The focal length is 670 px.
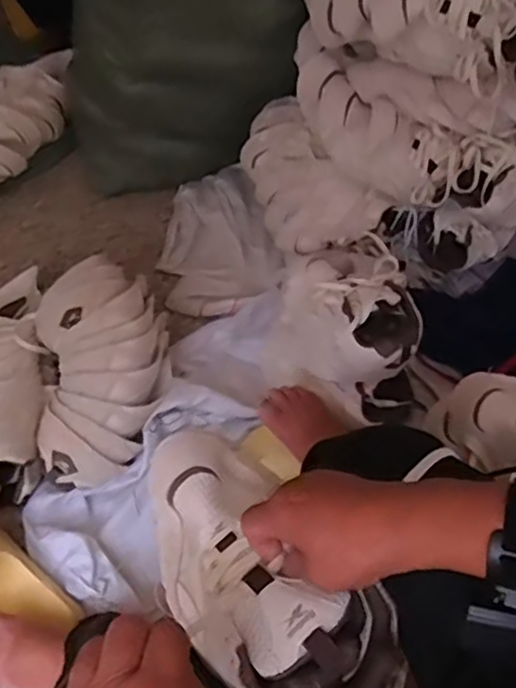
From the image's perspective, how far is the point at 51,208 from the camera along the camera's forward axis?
1364 millimetres

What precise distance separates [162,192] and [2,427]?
0.63 m

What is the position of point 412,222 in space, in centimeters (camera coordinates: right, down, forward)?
(23.7, -18.4, 102.0)

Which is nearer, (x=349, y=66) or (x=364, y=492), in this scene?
(x=364, y=492)

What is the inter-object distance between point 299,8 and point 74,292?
51.7 cm

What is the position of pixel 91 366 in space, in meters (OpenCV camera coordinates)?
(-0.235, 0.034, 0.960)

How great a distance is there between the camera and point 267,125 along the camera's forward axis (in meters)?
1.14

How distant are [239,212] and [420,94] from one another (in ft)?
1.49

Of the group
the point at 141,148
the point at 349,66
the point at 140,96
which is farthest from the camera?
the point at 141,148

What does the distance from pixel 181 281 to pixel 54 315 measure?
0.26m

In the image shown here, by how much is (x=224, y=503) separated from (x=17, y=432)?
544 mm

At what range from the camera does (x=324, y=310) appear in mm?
849

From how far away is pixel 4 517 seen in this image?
3.055 feet

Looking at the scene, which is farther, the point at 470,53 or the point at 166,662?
the point at 470,53

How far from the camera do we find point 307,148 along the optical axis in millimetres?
1046

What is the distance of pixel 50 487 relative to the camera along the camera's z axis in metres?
0.95

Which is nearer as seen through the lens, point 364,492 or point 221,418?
point 364,492

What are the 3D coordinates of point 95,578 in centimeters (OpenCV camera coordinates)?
(-21.4, 31.2, 87.3)

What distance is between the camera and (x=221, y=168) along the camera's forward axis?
132.5 centimetres

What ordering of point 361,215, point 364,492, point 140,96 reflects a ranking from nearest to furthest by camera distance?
point 364,492 → point 361,215 → point 140,96

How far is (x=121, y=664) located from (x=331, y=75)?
79.2cm

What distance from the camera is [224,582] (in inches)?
17.11

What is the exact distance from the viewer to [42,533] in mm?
906
